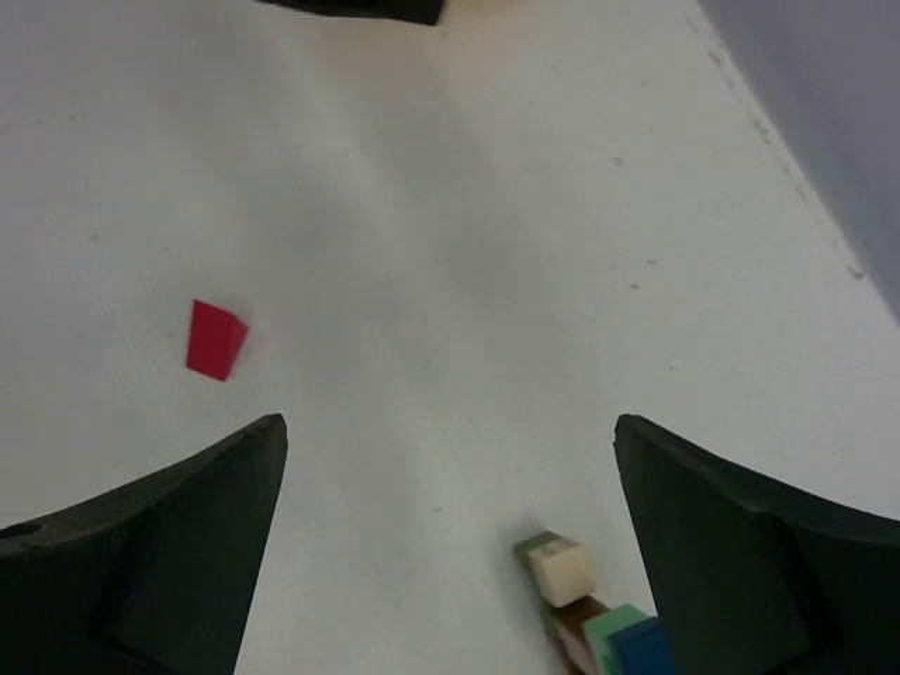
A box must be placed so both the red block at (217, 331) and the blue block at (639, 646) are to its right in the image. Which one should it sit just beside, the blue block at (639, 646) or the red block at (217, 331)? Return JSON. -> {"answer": "the red block"}
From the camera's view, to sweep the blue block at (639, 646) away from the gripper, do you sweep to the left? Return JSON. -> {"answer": "no"}
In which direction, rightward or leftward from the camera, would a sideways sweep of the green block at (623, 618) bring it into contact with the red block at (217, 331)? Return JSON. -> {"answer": "leftward"}
